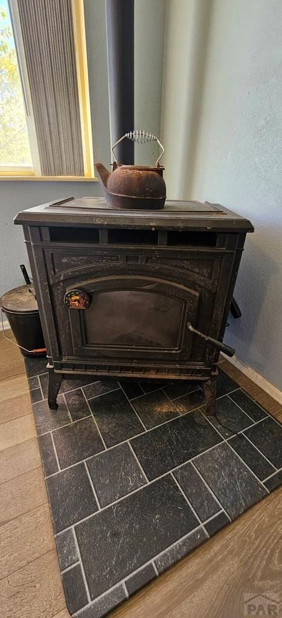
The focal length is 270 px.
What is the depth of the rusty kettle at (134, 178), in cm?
97.8
